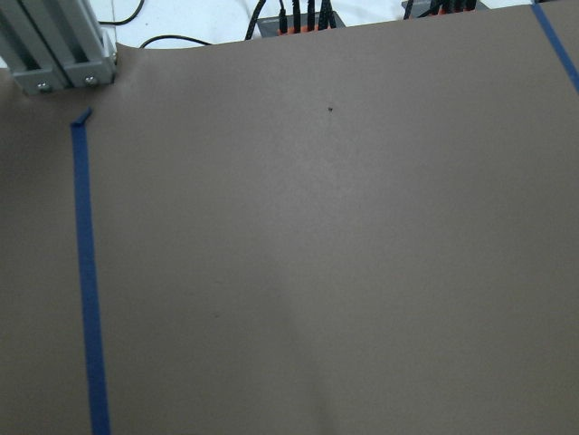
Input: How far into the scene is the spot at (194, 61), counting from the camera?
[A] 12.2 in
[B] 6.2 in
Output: [A] 12.2 in
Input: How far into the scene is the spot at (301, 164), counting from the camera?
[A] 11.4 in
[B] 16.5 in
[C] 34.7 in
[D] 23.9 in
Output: [A] 11.4 in
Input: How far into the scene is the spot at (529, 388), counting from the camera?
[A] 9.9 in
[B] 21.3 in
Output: [A] 9.9 in
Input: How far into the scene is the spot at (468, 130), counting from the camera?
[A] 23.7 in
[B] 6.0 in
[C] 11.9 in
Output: [C] 11.9 in
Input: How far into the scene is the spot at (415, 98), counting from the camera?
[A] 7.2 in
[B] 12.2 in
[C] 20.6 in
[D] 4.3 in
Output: [B] 12.2 in
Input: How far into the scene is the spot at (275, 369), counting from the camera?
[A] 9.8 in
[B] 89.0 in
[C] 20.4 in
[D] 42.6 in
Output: [A] 9.8 in
